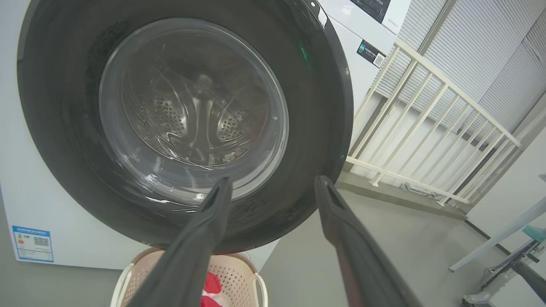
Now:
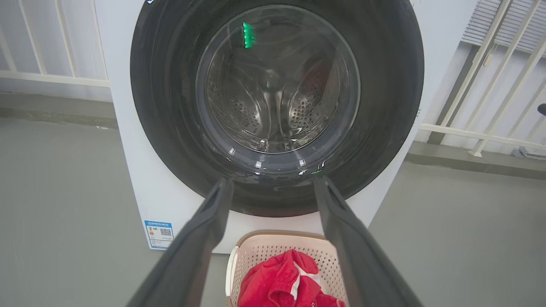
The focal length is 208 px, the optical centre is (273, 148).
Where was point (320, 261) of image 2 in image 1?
[227, 278]
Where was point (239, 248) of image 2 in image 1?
[135, 265]
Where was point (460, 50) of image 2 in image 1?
[373, 98]
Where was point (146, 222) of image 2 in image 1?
[14, 228]
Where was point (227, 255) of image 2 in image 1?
[118, 272]
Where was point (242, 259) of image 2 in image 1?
[138, 277]
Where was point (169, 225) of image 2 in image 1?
[47, 233]
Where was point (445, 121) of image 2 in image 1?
[354, 153]
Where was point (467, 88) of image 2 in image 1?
[374, 129]
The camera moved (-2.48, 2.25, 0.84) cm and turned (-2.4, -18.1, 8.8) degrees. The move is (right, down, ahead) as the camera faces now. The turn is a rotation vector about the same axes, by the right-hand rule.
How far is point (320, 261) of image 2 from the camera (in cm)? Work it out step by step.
Same point in image 1: (227, 278)
Lens distortion: small
Without the rotation = (227, 278) rotated by (2.4, 18.1, -8.8) degrees = (313, 266)
Disparity in x = 313 - 320 = -7 px, too small to triangulate
Depth: about 53.0 cm
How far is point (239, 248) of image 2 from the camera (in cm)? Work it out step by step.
Same point in image 1: (135, 265)
Lens distortion: small
Without the rotation = (135, 265) rotated by (2.4, 18.1, -8.8) degrees = (232, 252)
Disparity in x = 232 - 239 = -7 px, too small to triangulate
Depth: about 46.5 cm
